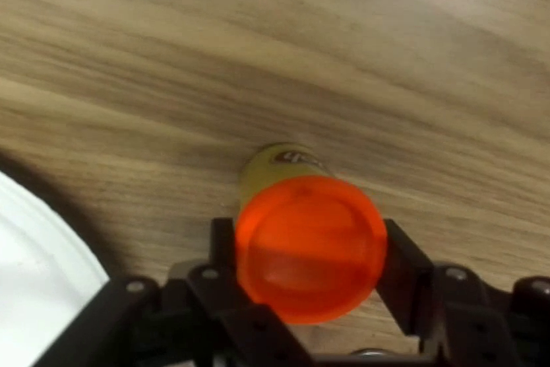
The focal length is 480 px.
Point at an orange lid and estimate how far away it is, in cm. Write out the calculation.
Location: (311, 230)
Edge pixels: (308, 175), (314, 322)
Size in pixels = √((314 − 308)² + (322 − 175)²) = 147 px
Actual size ≈ 4.9 cm
Distance from the camera = focal length × actual size / size in pixels = 480 × 4.9 / 147 = 16.0 cm
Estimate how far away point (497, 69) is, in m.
0.19
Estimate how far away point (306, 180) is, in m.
0.15
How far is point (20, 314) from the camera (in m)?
0.23
